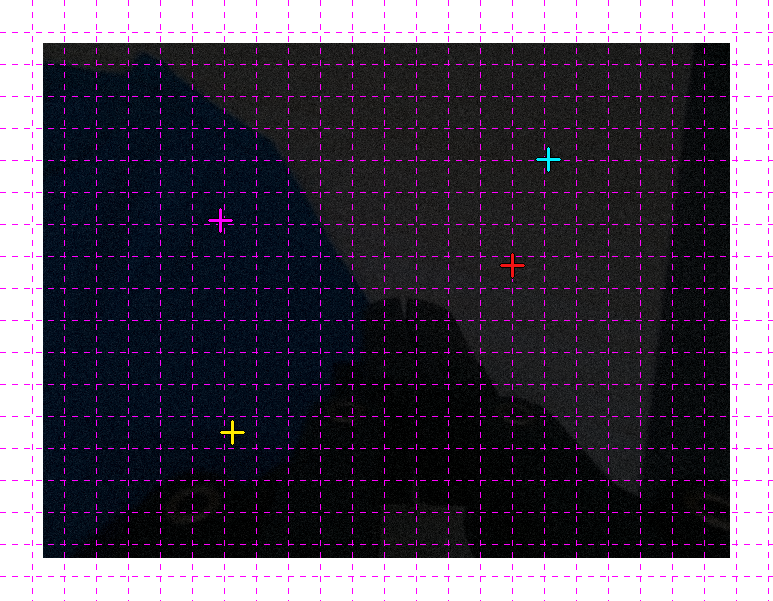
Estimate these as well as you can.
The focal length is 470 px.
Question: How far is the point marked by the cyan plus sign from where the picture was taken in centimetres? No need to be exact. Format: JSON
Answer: {"value_cm": 18}

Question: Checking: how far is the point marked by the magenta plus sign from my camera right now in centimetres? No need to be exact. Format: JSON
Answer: {"value_cm": 15}

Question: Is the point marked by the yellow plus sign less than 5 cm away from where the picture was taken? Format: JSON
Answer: {"value": false}

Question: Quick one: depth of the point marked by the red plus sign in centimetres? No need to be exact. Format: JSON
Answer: {"value_cm": 15}

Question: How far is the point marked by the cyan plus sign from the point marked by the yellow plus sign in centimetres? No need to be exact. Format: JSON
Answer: {"value_cm": 15}

